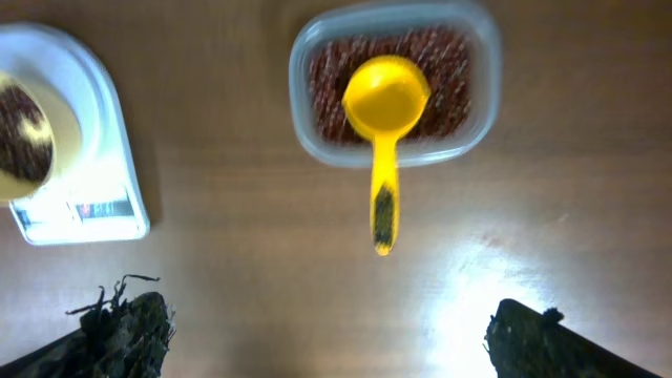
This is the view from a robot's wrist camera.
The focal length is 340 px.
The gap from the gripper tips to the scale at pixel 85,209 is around 0.392 m.
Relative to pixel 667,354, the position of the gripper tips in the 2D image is higher.
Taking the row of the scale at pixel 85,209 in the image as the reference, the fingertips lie below it.
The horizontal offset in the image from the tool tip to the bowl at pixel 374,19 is 0.030 m to the right.
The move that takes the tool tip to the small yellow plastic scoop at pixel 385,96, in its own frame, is 0.043 m to the right, 0.023 m up and 0.225 m forward.
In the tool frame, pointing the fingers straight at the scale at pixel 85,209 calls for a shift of 0.277 m to the left and 0.105 m down.
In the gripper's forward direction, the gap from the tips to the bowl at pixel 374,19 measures 0.218 m.
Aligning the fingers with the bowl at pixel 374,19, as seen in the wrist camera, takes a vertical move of 0.081 m up.
